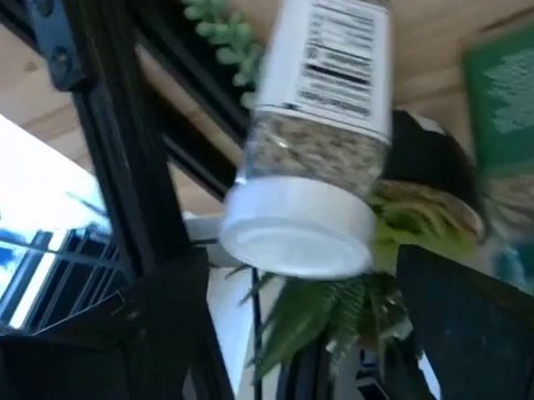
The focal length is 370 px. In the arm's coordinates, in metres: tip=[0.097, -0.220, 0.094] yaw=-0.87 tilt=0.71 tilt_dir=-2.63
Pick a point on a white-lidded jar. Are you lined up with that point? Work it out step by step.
White-lidded jar: at (309, 159)
Spot straight below the gripper: (299, 252)
Gap right in the picture: about -0.001 m
Gap up in the picture: about 0.020 m
Picture right, in the arm's axes = (cos(yaw), sin(yaw)) = (cos(-0.87), sin(-0.87)) = (0.645, -0.764)
Picture up, in the arm's axes = (-sin(yaw), cos(yaw)) = (0.764, 0.645)
Move = gap right * picture right + gap up * picture up = -0.001 * (0.645, -0.764) + 0.020 * (0.764, 0.645) = (0.015, 0.014) m
Goal = tip + move = (0.097, -0.220) + (0.015, 0.014) = (0.112, -0.206) m
Distance to move = sqrt(0.015^2 + 0.014^2) = 0.021 m
Lined up (within 0.02 m)? 0.021 >= 0.02, so no
